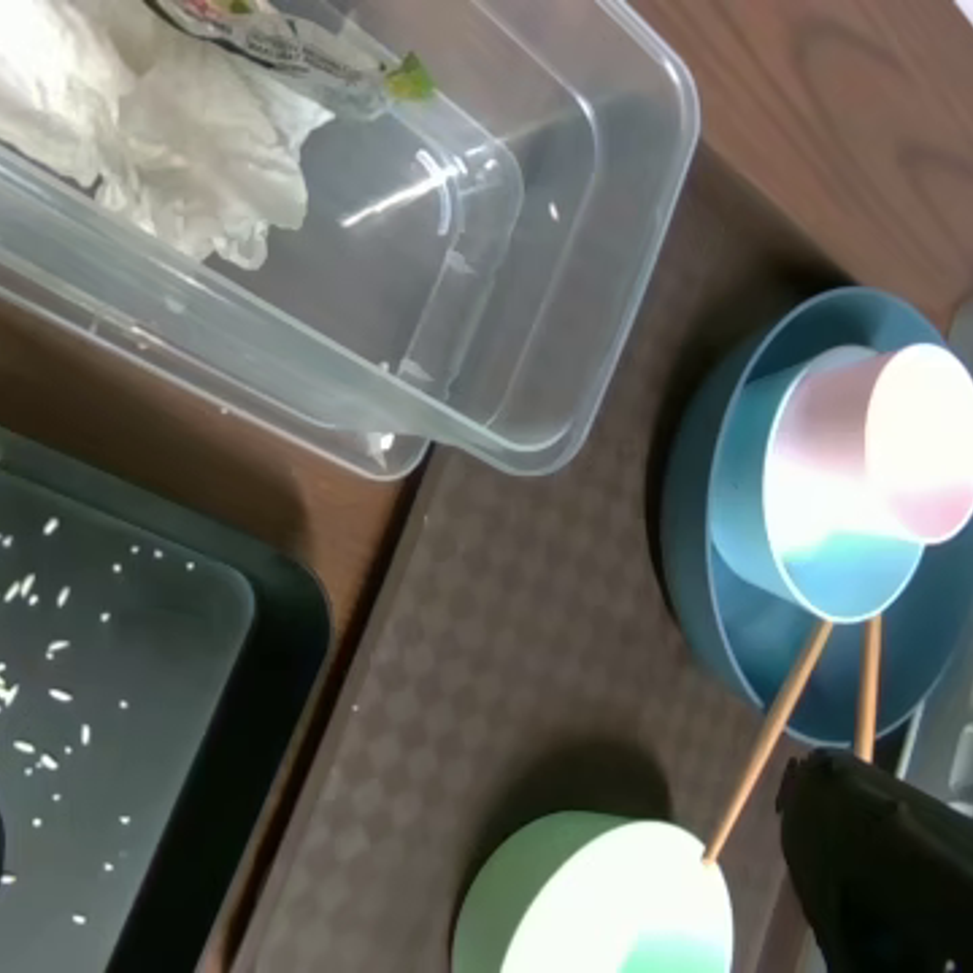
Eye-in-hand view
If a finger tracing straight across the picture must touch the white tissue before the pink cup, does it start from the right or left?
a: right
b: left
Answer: b
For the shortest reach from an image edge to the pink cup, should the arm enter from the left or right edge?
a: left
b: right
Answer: b
